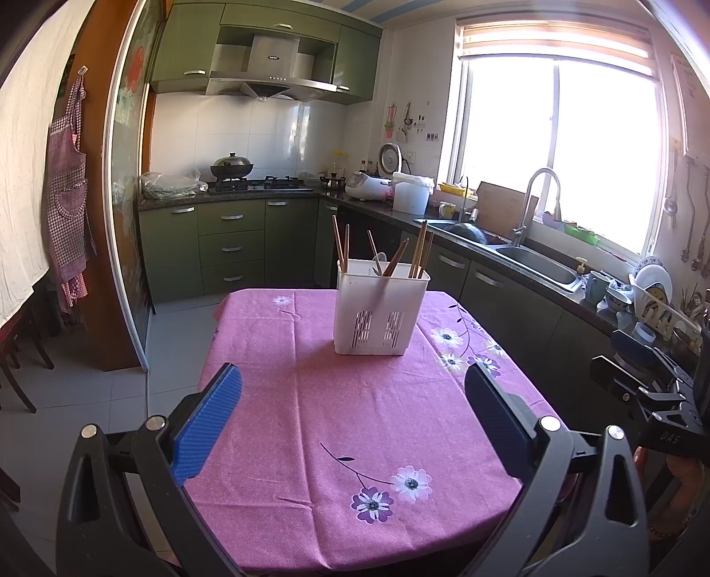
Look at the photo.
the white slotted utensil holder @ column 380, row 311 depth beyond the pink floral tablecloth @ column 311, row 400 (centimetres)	6.2
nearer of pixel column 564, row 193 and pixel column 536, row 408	pixel column 536, row 408
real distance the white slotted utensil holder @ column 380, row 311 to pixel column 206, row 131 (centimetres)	213.3
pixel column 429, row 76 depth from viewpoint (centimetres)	146.0
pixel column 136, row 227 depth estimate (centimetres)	127.7
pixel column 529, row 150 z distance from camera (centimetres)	118.8
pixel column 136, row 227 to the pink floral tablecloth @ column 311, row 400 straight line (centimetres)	167.2
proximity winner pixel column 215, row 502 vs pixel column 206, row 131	pixel column 215, row 502
